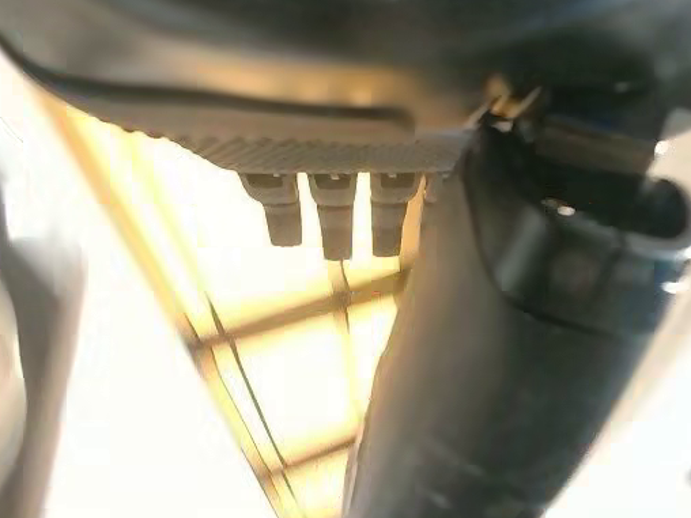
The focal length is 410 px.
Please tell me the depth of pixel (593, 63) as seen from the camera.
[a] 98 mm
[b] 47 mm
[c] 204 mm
b
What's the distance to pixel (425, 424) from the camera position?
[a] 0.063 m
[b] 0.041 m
a
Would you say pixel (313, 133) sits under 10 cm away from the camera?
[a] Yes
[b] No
a
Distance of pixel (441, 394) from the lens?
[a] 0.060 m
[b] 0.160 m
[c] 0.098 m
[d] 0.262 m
a
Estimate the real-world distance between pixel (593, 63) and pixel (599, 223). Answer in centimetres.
1.9 cm
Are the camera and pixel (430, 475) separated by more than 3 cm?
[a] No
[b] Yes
b
